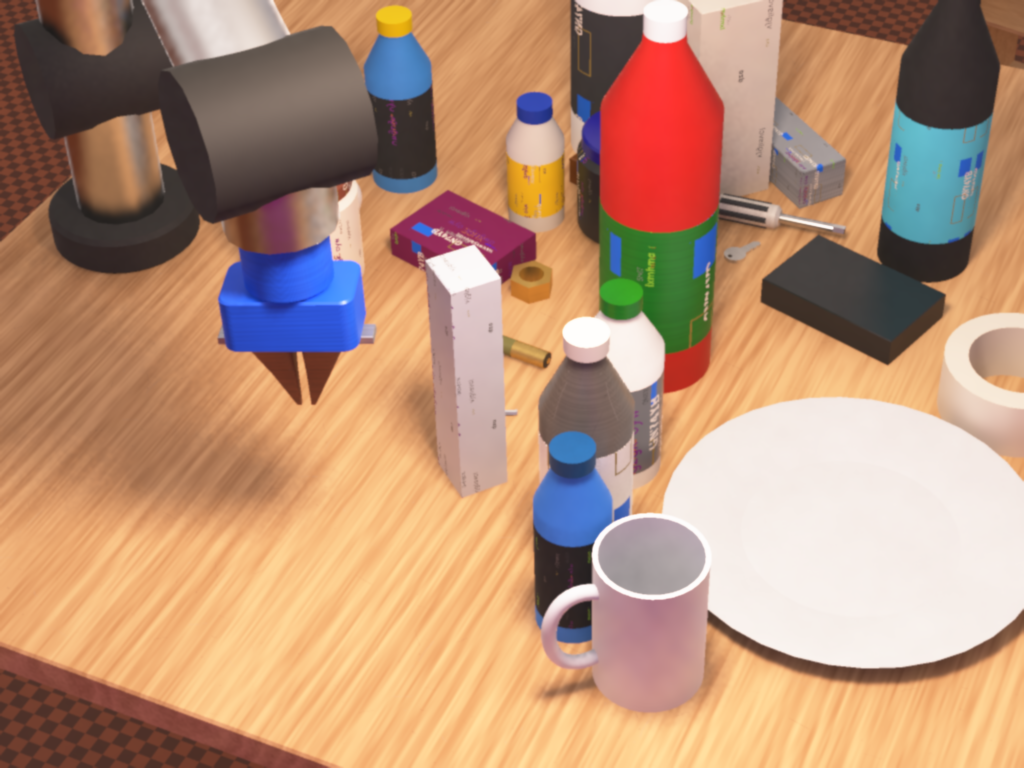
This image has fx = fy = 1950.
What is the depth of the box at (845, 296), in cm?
158.2
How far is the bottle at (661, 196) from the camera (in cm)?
140.5
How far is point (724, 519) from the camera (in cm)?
139.6
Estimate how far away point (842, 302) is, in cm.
155.0
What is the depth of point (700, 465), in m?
1.428
